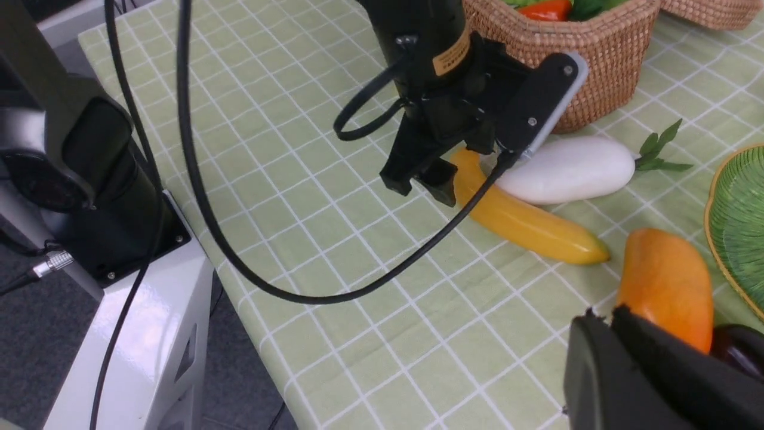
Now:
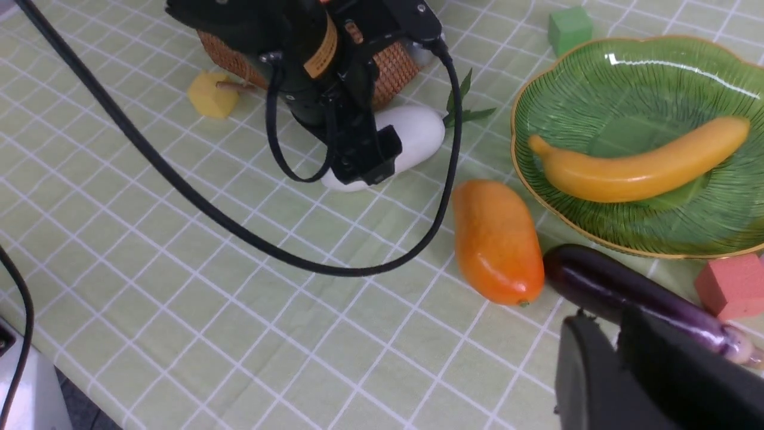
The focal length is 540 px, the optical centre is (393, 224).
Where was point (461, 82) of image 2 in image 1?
[663, 130]
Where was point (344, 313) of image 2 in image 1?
[484, 315]
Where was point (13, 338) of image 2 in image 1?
[189, 237]
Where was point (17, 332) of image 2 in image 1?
[194, 233]
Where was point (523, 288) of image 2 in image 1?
hidden
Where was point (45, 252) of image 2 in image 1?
[235, 173]
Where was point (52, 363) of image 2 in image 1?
[214, 269]
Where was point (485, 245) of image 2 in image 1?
[657, 298]
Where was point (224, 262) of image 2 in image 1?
[383, 231]
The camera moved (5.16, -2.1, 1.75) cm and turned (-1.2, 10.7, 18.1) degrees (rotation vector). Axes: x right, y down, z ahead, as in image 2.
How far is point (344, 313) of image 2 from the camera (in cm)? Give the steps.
In image 1: (484, 315)
Lens distortion: small
With the camera's turn undone = (484, 315) rotated by (1.2, -10.7, -18.1) degrees = (405, 286)
Parallax in x = 405 - 344 = 61 px
Pixels from centre = 405 - 393 = 12 px
Depth = (focal length * move right - pixels from centre * move ahead) / parallax = (540 * 5.16 - 12 * 1.75) / 61 = (2786.4 - 21) / 61 = 2765.4 / 61 = 45.3 cm
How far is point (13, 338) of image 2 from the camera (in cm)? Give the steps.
In image 1: (189, 237)
Lens distortion: small
With the camera's turn undone = (189, 237) rotated by (1.2, -10.7, -18.1) degrees = (80, 312)
Parallax in x = 80 - 13 = 67 px
Pixels from centre = 80 - 393 = -313 px
Depth = (focal length * move right - pixels from centre * move ahead) / parallax = (540 * 5.16 - (-313) * 1.75) / 67 = (2786.4 - (-547.75)) / 67 = 3334.15 / 67 = 49.8 cm
